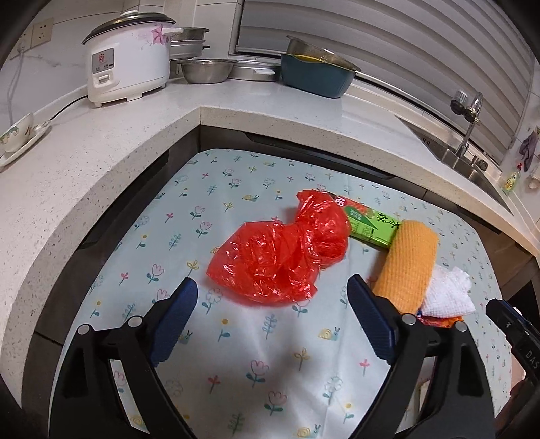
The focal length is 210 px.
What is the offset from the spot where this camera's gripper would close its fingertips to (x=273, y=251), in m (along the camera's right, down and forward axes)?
(0.002, -0.009, 0.040)

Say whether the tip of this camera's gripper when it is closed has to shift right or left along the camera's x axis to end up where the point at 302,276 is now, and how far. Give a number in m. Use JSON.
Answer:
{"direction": "right", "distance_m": 0.027}

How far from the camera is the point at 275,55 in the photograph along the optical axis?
70.1cm

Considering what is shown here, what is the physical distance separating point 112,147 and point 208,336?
0.833ft

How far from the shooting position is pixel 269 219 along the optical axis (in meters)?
0.260

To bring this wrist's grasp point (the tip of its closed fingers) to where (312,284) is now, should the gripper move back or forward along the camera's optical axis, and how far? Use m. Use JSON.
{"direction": "forward", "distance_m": 0.050}

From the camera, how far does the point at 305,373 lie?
139mm

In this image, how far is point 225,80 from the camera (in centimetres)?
53.4

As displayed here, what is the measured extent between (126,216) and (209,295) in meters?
0.149

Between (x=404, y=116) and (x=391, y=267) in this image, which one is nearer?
(x=391, y=267)

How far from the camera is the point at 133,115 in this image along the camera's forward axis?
0.286 meters

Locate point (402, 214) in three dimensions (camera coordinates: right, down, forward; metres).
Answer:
(0.229, -0.008, 0.311)

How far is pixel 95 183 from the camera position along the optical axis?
0.510 feet

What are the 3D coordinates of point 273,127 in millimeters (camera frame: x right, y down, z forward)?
(4, -161, 340)

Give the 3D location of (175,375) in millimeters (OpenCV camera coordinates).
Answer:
(-78, 128, 121)

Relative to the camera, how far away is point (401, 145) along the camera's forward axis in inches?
14.97

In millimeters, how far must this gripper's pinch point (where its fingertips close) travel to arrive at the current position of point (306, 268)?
61

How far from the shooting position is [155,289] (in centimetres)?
17.2

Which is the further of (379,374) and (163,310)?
(379,374)

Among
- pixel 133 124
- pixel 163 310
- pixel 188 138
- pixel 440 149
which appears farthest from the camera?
pixel 440 149

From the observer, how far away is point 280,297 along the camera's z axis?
156 millimetres

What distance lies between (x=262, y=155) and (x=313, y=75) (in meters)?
0.362

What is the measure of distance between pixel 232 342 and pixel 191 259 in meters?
0.095

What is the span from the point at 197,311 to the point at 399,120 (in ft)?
2.754

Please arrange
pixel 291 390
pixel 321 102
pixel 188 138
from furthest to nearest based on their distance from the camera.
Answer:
1. pixel 321 102
2. pixel 188 138
3. pixel 291 390

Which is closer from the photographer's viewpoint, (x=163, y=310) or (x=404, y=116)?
(x=163, y=310)

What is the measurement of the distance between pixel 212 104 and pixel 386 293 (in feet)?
1.315
